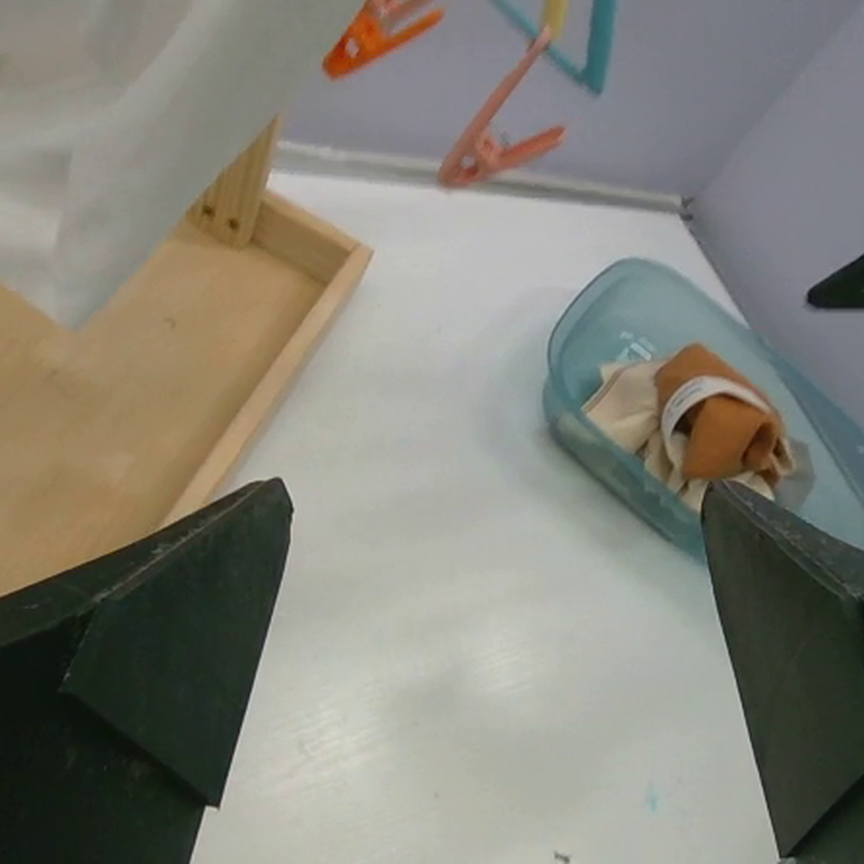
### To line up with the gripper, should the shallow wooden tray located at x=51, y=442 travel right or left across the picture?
right

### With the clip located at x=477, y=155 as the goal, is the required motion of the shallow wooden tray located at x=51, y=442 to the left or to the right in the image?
right

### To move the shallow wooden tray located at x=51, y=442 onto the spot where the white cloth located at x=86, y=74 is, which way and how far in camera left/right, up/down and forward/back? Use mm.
181 right, then 114 up, then 272 back

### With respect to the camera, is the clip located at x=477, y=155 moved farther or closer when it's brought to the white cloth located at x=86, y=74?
closer

